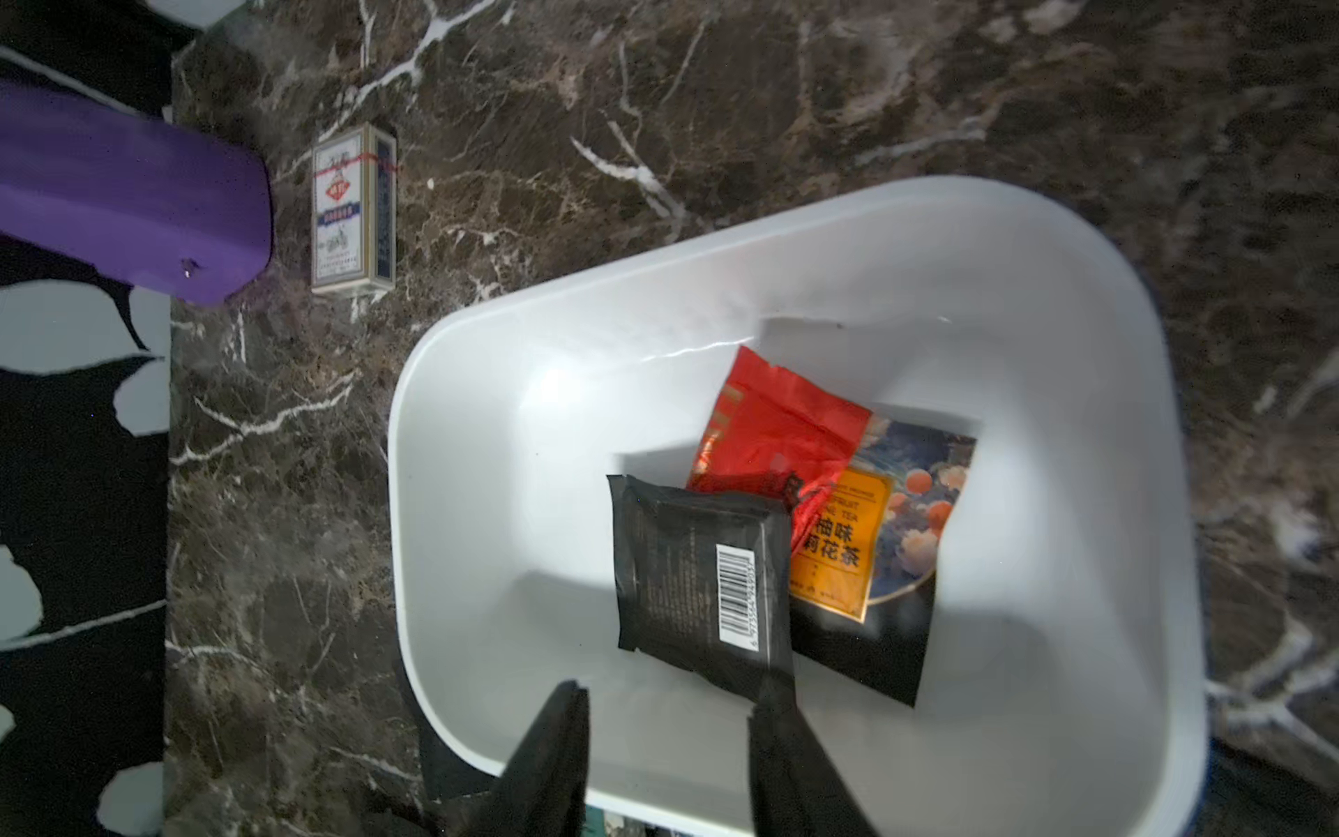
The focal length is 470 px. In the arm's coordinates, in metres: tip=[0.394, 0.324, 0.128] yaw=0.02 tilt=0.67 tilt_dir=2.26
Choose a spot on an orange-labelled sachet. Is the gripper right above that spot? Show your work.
Orange-labelled sachet: pixel (841, 552)
Going straight down, the gripper lands at: (761, 593)
Error right in the image ≈ 0.025 m
Error up in the image ≈ 0.013 m
Image right, in the arm's axes = (cos(yaw), sin(yaw)) = (cos(0.02), sin(0.02)) = (1.000, 0.020)
Image up, in the arm's axes = (-sin(yaw), cos(yaw)) = (-0.020, 1.000)
Move = error right × image right + error up × image up = 0.025 × (1.000, 0.020) + 0.013 × (-0.020, 1.000) = (0.025, 0.013) m
Target = tip + move = (0.394, 0.324) + (0.025, 0.013) = (0.419, 0.337) m
Distance to move = √(0.025² + 0.013²) = 0.028 m
Lined up (within 0.02 m)? 0.028 ≥ 0.02, so no
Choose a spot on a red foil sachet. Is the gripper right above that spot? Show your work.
Red foil sachet: pixel (775, 427)
Going straight down, the gripper lands at: (761, 593)
Error right in the image ≈ 0.004 m
Error up in the image ≈ 0.055 m
Image right, in the arm's axes = (cos(yaw), sin(yaw)) = (cos(0.02), sin(0.02)) = (1.000, 0.020)
Image up, in the arm's axes = (-sin(yaw), cos(yaw)) = (-0.020, 1.000)
Move = error right × image right + error up × image up = 0.004 × (1.000, 0.020) + 0.055 × (-0.020, 1.000) = (0.003, 0.055) m
Target = tip + move = (0.394, 0.324) + (0.003, 0.055) = (0.397, 0.379) m
Distance to move = √(0.003² + 0.055²) = 0.055 m
Lined up (within 0.02 m)? 0.055 ≥ 0.02, so no
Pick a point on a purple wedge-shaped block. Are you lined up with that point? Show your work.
Purple wedge-shaped block: pixel (131, 203)
Going straight down, the gripper lands at: (761, 593)
Error right in the image ≈ -0.384 m
Error up in the image ≈ 0.189 m
Image right, in the arm's axes = (cos(yaw), sin(yaw)) = (cos(0.02), sin(0.02)) = (1.000, 0.020)
Image up, in the arm's axes = (-sin(yaw), cos(yaw)) = (-0.020, 1.000)
Move = error right × image right + error up × image up = -0.384 × (1.000, 0.020) + 0.189 × (-0.020, 1.000) = (-0.388, 0.181) m
Target = tip + move = (0.394, 0.324) + (-0.388, 0.181) = (0.006, 0.505) m
Distance to move = √((-0.388)² + 0.181²) = 0.428 m
Lined up (within 0.02 m)? 0.428 ≥ 0.02, so no
